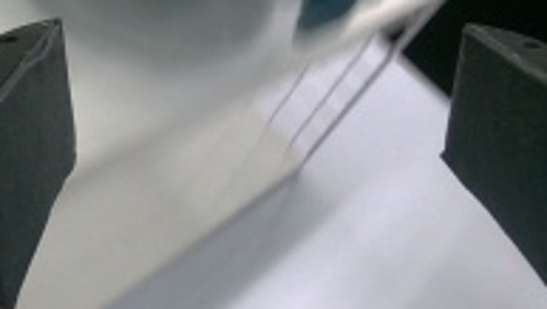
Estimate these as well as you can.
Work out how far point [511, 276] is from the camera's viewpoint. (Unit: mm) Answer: 553 mm
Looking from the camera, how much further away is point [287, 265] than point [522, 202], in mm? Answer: 356 mm
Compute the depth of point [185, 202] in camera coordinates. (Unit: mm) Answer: 425 mm
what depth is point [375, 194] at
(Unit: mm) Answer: 536 mm
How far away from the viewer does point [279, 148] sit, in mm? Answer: 494 mm
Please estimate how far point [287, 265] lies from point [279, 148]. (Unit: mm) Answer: 93 mm
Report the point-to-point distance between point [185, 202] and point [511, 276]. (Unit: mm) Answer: 298 mm
